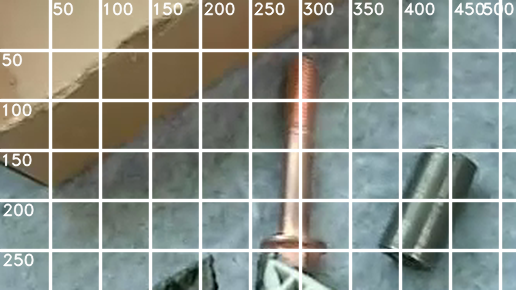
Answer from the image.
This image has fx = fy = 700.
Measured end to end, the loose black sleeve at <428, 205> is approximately 0.035 metres.
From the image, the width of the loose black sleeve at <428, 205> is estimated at 0.016 metres.
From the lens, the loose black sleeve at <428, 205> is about 0.198 metres away.
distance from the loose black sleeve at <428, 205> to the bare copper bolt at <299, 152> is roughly 0.044 metres
